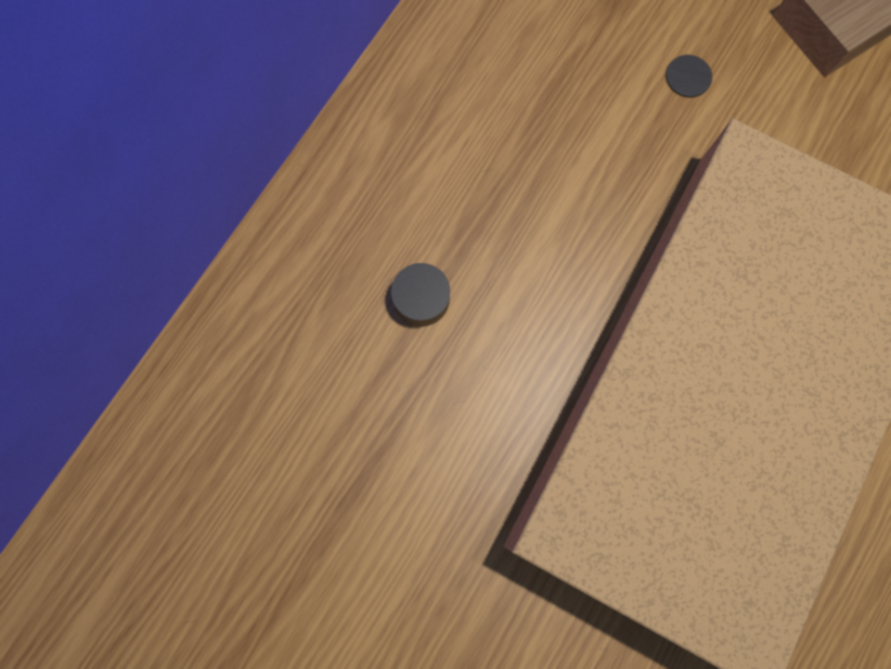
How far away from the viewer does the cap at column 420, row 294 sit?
0.386 meters
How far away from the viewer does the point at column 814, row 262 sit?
0.359 meters
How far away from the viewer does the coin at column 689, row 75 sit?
0.427 meters
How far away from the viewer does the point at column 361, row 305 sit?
0.400 meters
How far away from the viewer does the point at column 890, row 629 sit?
0.369 meters
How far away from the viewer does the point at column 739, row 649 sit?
0.323 meters
